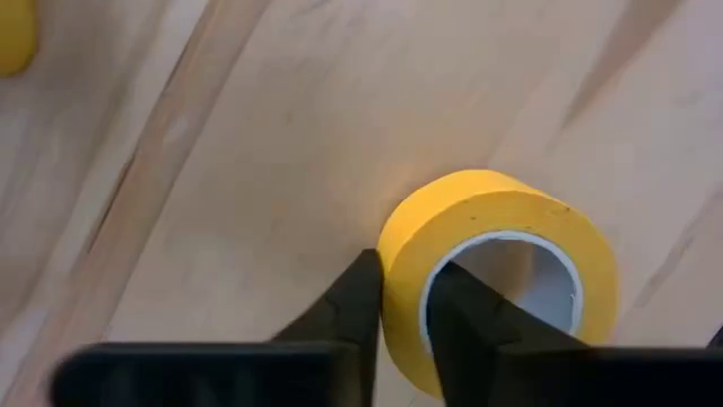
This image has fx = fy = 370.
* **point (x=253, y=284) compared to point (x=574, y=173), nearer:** Point (x=253, y=284)
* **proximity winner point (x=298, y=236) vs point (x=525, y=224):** Point (x=525, y=224)
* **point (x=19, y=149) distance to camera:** 87 millimeters
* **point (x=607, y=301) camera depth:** 95 millimeters
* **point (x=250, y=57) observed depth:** 94 millimeters
